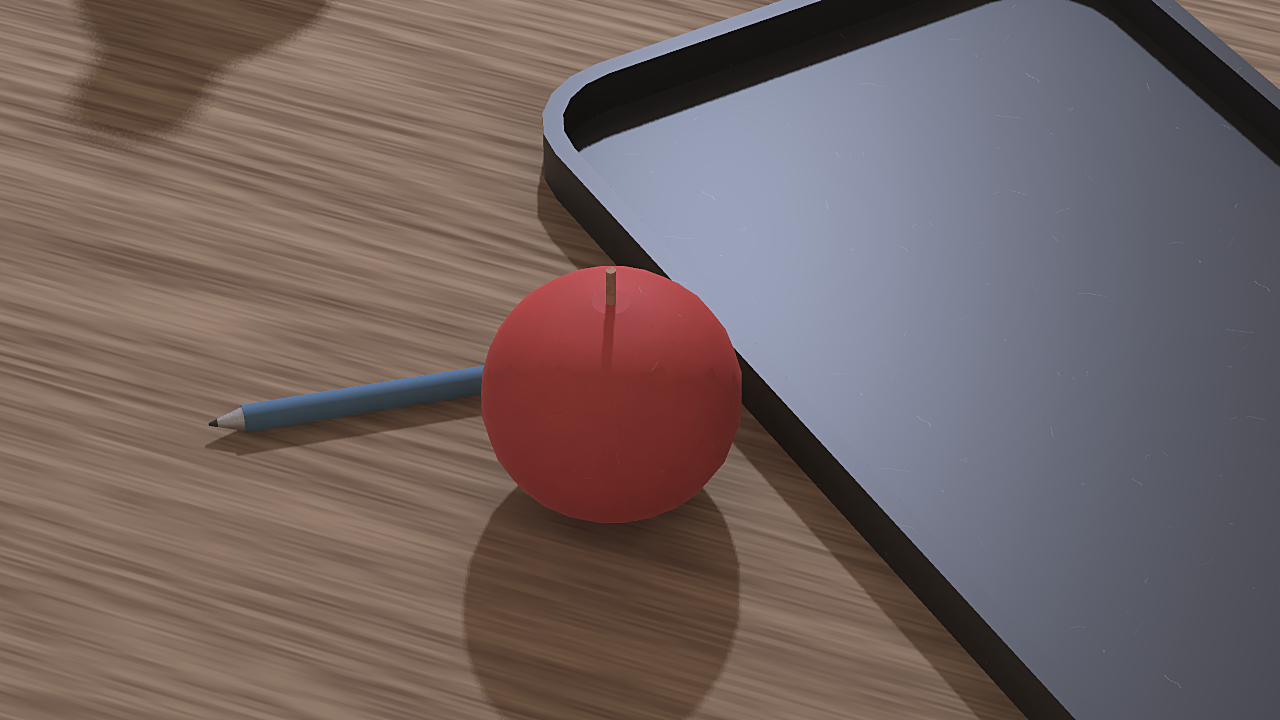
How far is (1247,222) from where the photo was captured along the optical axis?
1.063 m

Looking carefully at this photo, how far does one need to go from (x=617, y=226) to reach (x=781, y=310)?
51 millimetres

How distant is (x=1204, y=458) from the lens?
98.9 cm

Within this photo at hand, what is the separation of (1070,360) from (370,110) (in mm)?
223

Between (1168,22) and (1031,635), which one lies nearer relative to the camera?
(1031,635)

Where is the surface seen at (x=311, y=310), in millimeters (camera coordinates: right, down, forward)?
(-89, -13, 1039)

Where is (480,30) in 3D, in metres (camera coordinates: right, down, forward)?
(-0.047, -0.097, 1.137)

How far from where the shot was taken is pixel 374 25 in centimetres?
113.8

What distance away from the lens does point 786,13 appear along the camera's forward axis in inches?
43.95

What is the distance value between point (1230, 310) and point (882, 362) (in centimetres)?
9.7

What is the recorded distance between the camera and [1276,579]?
0.955 meters

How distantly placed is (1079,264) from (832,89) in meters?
0.102

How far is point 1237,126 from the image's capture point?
3.595ft

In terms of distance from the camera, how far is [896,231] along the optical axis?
1.060m

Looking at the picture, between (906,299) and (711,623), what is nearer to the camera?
(711,623)

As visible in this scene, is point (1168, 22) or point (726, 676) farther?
point (1168, 22)

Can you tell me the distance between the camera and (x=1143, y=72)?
1.115 m
